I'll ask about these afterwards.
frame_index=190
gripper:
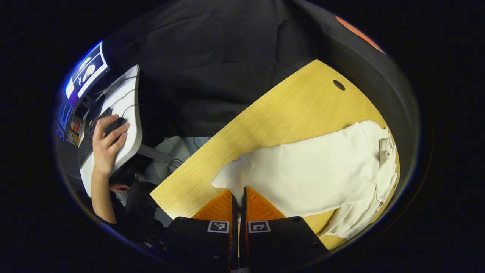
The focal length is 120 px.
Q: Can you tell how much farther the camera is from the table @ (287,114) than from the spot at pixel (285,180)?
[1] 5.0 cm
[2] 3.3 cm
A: 1
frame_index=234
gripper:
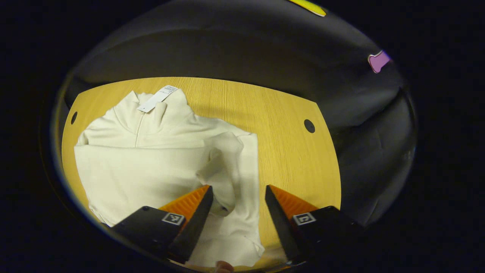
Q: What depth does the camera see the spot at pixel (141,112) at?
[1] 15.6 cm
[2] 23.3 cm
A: 2
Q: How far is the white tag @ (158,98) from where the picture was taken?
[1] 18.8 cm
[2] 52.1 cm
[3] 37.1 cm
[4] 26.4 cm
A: 4
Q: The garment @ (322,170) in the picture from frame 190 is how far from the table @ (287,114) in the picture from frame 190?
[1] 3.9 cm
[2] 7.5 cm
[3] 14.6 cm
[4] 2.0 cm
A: 3
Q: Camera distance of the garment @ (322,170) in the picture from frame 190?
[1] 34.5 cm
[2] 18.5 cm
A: 2
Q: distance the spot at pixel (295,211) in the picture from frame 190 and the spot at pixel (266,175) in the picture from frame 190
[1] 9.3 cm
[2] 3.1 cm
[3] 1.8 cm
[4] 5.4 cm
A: 1
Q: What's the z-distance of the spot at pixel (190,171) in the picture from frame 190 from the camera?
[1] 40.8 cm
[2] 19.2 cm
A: 2
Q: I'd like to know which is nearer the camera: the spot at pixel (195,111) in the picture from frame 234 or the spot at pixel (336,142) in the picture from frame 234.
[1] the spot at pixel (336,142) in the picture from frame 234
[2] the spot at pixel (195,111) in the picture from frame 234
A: 2
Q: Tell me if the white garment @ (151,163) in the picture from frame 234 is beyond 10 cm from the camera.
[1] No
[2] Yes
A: 2
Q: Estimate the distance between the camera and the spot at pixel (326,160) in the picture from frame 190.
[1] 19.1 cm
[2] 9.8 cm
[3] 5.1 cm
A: 1
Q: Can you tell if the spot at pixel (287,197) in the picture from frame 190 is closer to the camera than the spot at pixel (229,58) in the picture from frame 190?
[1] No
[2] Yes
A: 2
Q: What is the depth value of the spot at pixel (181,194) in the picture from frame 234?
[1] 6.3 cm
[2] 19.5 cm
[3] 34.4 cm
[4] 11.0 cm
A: 2
